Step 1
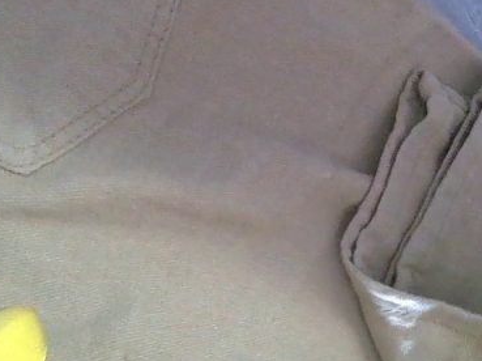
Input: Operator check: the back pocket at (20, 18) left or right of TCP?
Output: left
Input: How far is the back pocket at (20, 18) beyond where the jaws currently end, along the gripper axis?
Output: 12.3 centimetres
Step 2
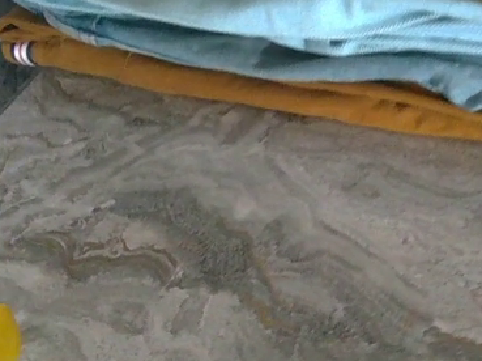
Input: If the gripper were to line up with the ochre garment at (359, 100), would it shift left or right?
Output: right
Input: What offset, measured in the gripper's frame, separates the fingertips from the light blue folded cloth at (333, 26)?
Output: right 3.2 centimetres, up 1.1 centimetres and forward 18.4 centimetres
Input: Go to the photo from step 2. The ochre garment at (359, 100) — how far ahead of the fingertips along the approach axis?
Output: 20.4 centimetres
